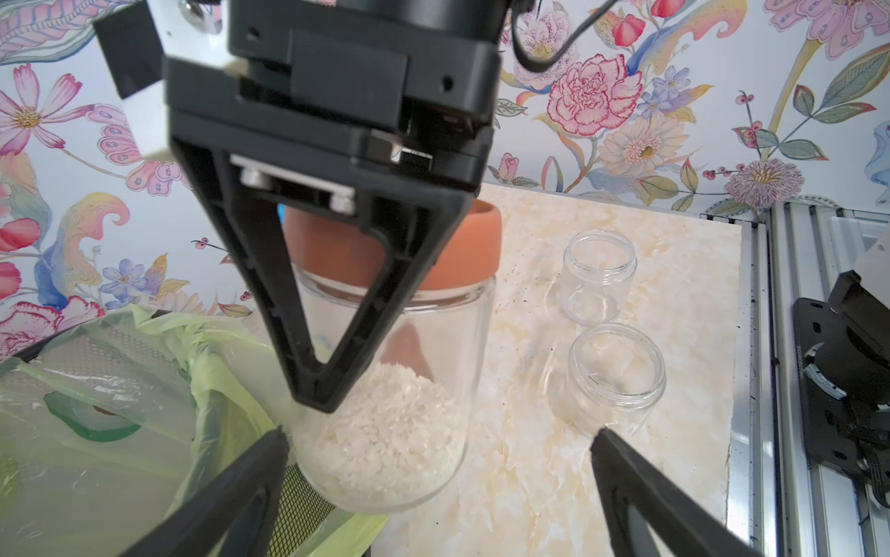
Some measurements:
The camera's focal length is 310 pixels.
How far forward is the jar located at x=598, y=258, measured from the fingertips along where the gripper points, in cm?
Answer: 30.0 cm
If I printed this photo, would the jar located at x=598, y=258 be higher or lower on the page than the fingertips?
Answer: higher
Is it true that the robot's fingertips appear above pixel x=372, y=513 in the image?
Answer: yes
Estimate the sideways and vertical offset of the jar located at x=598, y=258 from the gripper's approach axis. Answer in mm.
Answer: right: 201 mm, down: 78 mm
